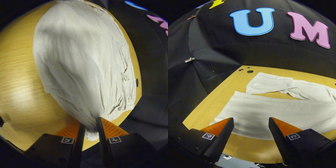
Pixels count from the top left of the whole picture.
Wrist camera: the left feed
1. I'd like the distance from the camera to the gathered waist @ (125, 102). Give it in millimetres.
About 210 millimetres.
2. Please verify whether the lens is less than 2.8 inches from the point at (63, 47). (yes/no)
no
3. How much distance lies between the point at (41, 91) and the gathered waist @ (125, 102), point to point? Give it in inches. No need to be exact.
Close to 9 inches.
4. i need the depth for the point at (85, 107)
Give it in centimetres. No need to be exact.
It's 13 centimetres away.
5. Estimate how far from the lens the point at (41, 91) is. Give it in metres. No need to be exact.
0.10 metres.
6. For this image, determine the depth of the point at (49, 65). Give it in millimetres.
The point at (49, 65) sits about 108 millimetres away.
